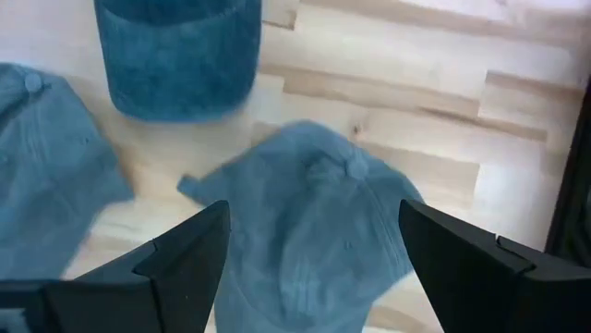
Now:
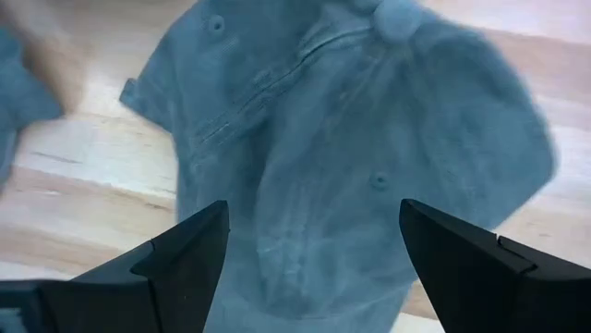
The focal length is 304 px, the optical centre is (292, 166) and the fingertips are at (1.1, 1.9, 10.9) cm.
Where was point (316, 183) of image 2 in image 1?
[315, 247]
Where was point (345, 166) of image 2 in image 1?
[331, 239]
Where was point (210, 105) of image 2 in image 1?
[256, 206]
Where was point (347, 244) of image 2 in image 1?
[332, 283]
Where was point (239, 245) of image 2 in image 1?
[267, 286]
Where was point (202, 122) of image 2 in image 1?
[249, 215]
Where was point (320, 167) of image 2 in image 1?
[317, 239]
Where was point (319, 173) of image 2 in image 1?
[316, 242]
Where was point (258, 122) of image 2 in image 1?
[280, 213]
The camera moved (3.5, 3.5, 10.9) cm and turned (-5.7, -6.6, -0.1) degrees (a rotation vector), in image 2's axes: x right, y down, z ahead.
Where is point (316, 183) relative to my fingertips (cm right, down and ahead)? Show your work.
Same point in image 1: (315, 247)
Lens distortion: small
Corrected for the turn = (315, 247) rotated by (5.7, 6.6, 0.1) degrees = (350, 216)
Shift in x = 350 − 316 = 34 px
Pixels from centre = 350 − 292 = 58 px
Depth = (focal length × move right − pixels from centre × move ahead) / shift = (304 × 3.5 − 58 × 10.9) / 34 = (1064 − 632.2) / 34 = 431.8 / 34 = 12.7 cm
Right of the camera = (x − centre x) × depth / focal length = (316 − 292) × 12.7 / 304 = 1.0 cm
Down from the camera = (y − centre y) × depth / focal length = (183 − 166) × 12.7 / 304 = 0.7 cm
Offset = (right, down, depth) − fingertips = (1.0, 0.7, 12.7) − (1.1, 1.9, 10.9) = (-0.1, -1.2, 1.8) cm
Between the fingers? no
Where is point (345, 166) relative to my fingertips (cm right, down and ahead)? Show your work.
Same point in image 1: (331, 239)
Lens distortion: small
Corrected for the turn = (331, 239) rotated by (5.7, 6.6, 0.1) degrees = (366, 209)
Shift in y = 209 − 166 = 43 px
Pixels from centre = 209 − 166 = 43 px
Depth = (focal length × move down − pixels from centre × move ahead) / shift = (304 × 3.5 − 43 × 10.9) / 43 = (1064 − 468.7) / 43 = 595.3 / 43 = 13.8 cm
Right of the camera = (x − centre x) × depth / focal length = (345 − 292) × 13.8 / 304 = 2.4 cm
Down from the camera = (y − centre y) × depth / focal length = (166 − 166) × 13.8 / 304 = 0.0 cm
Offset = (right, down, depth) − fingertips = (2.4, 0.0, 13.8) − (1.1, 1.9, 10.9) = (1.3, -1.9, 2.9) cm
Between the fingers? no
